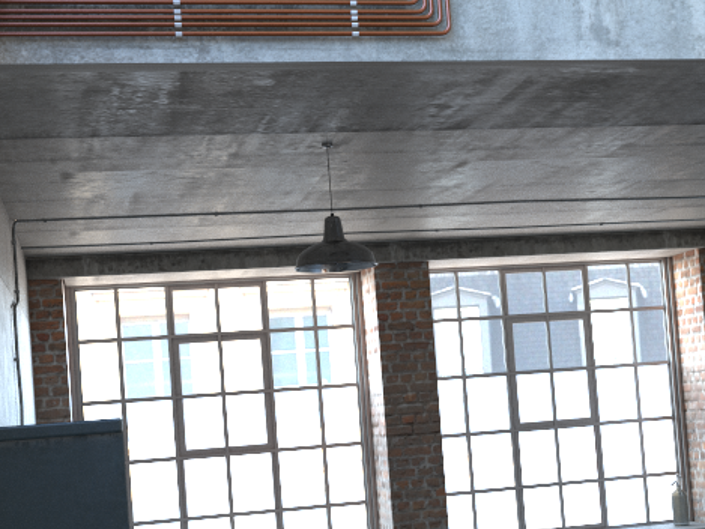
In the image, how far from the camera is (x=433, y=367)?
1298 centimetres

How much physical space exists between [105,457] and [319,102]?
1.86 meters

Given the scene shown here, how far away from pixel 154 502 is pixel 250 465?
3.28 ft

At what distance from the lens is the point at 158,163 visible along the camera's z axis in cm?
839

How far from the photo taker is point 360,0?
14.7ft

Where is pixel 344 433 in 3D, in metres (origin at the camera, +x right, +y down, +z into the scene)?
(-0.08, 1.72, 13.53)

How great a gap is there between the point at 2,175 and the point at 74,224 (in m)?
2.16

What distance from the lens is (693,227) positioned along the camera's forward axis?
13.5 metres

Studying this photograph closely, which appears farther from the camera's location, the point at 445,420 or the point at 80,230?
the point at 445,420

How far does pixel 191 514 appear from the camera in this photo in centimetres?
1315

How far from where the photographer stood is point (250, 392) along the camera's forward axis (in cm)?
1338

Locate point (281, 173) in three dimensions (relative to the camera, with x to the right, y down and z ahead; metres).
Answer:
(-0.47, -0.60, 9.01)

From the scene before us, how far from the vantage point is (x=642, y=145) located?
347 inches

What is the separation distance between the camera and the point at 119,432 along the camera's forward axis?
12.0 feet

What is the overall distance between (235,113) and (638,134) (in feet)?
13.2

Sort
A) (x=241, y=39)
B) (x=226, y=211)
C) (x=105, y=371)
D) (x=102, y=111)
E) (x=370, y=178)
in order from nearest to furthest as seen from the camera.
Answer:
(x=241, y=39), (x=102, y=111), (x=370, y=178), (x=226, y=211), (x=105, y=371)

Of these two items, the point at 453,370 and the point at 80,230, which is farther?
the point at 453,370

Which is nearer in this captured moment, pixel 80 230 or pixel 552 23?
pixel 552 23

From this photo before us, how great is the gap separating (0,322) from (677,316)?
8149mm

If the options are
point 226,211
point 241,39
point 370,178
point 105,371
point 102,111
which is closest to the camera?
point 241,39

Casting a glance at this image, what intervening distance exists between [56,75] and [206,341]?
9.05m

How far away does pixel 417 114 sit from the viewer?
5.34 meters

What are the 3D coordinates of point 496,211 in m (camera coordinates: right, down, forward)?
(1.24, -0.46, 11.39)
